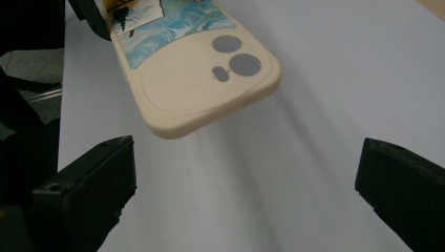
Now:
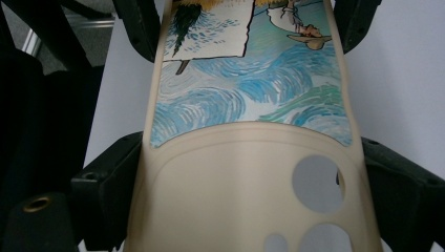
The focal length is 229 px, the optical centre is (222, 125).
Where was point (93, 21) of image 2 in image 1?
[42, 93]
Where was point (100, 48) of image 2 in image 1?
[53, 117]
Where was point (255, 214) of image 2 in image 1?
[190, 114]
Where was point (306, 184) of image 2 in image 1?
[260, 142]
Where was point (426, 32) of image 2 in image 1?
[312, 13]
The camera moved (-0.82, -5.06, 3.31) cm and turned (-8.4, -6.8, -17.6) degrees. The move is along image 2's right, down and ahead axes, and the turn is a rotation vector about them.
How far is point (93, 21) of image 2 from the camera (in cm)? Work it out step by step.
In image 1: (42, 93)
Lens distortion: small
Corrected for the turn = (42, 93) rotated by (8.4, 6.8, 17.6) degrees = (97, 14)
Disparity in y = 14 - 21 = -7 px, too small to triangulate
Depth ≈ 118.3 cm
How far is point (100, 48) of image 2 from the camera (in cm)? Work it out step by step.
In image 1: (53, 117)
Lens distortion: small
Corrected for the turn = (53, 117) rotated by (8.4, 6.8, 17.6) degrees = (102, 40)
Disparity in y = 40 - 48 = -8 px, too small to triangulate
Depth ≈ 111.2 cm
